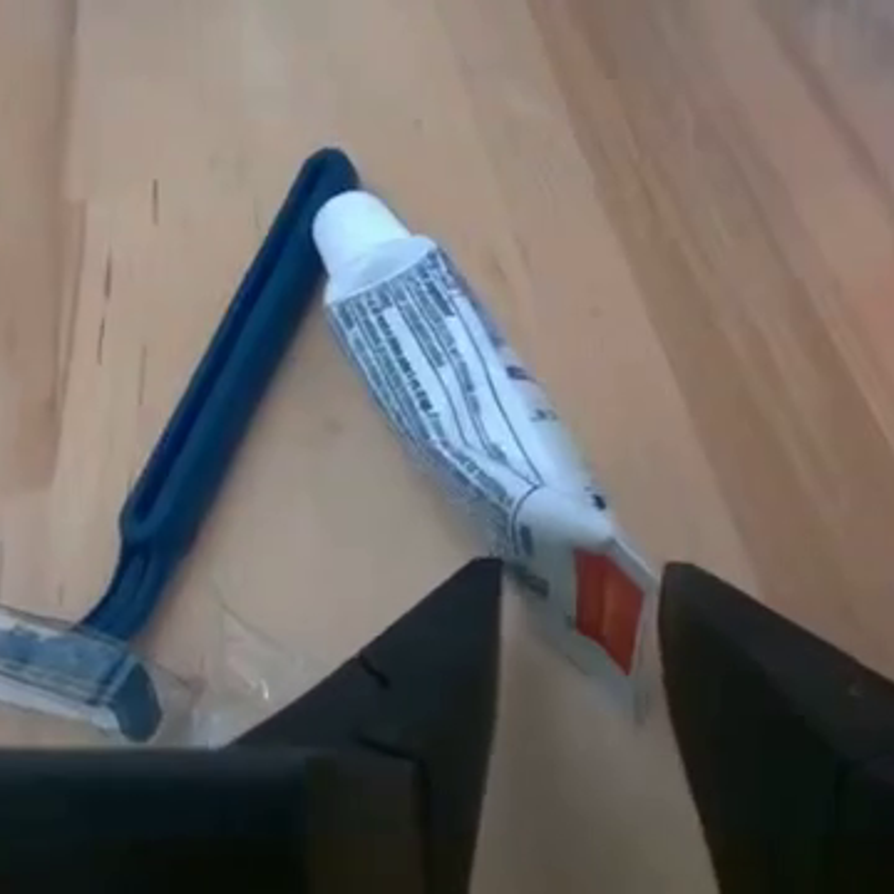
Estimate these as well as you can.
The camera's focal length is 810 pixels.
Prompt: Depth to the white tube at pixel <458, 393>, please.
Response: Roughly 0.114 metres.

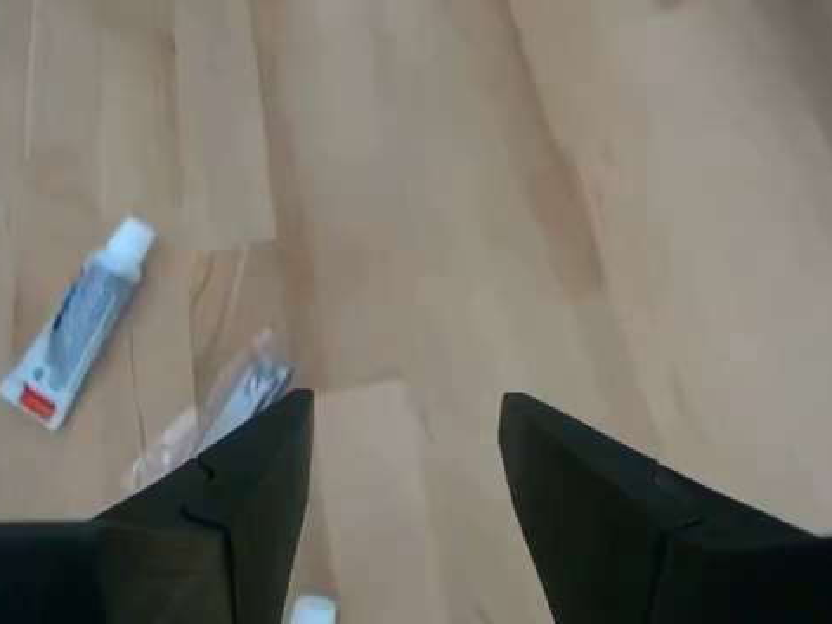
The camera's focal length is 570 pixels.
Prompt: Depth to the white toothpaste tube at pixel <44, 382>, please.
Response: Roughly 0.253 metres.

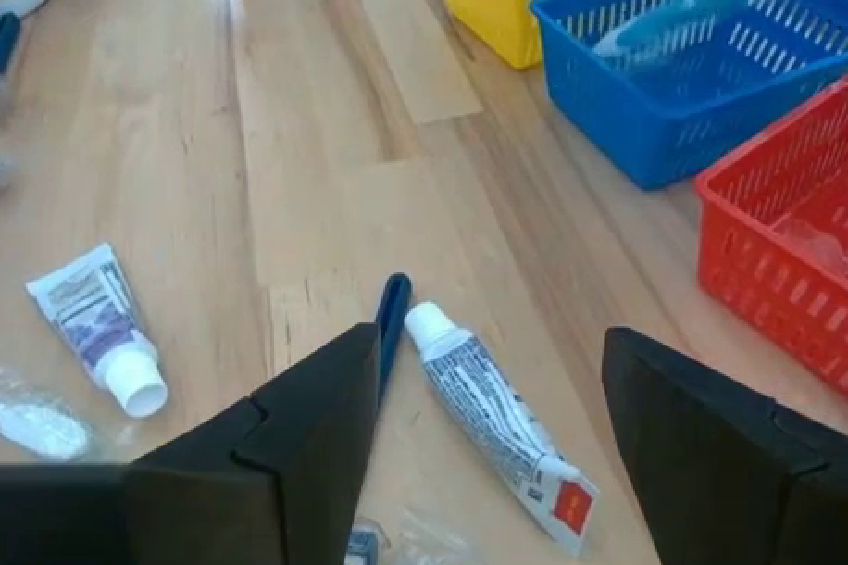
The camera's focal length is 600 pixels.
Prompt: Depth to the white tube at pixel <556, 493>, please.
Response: Roughly 0.179 metres.

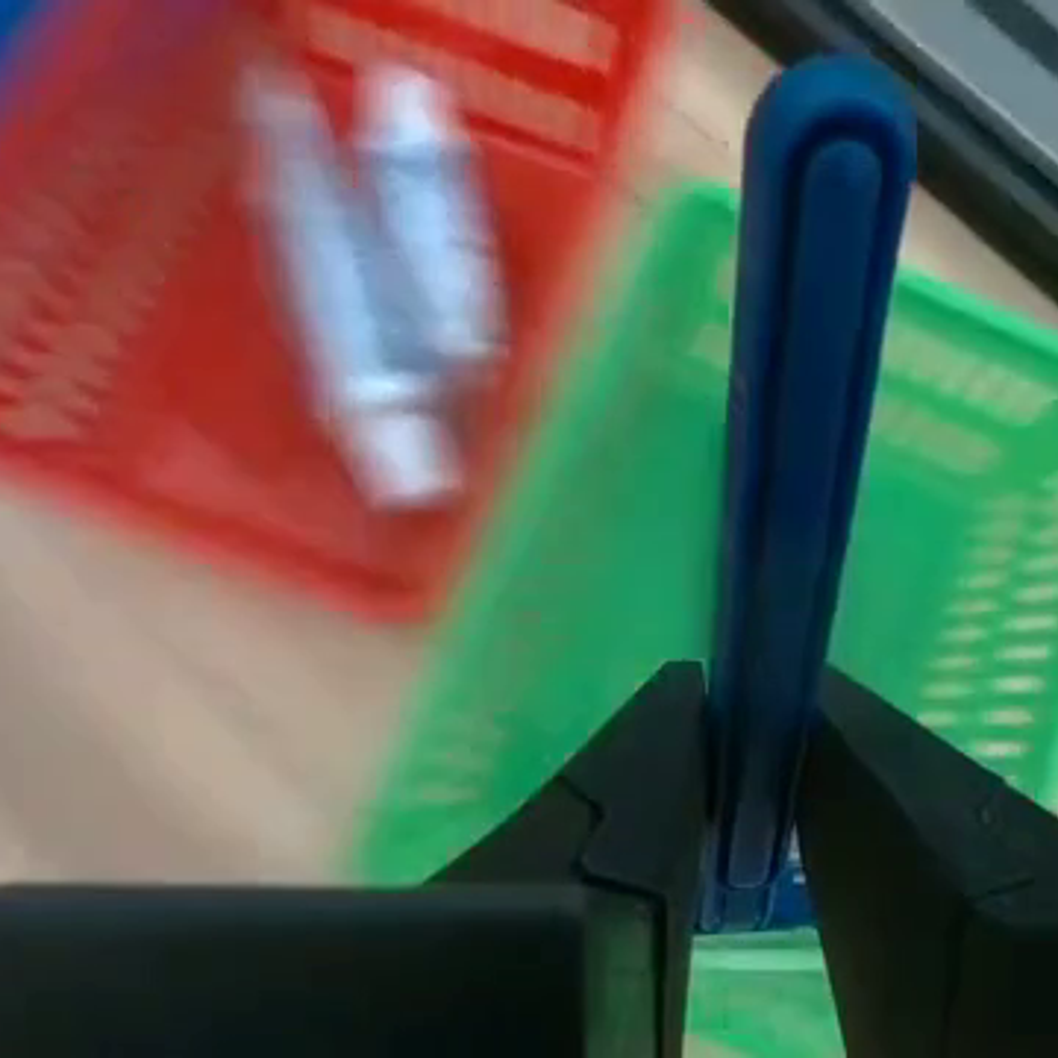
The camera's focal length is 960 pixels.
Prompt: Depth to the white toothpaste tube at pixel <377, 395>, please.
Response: Roughly 0.209 metres.

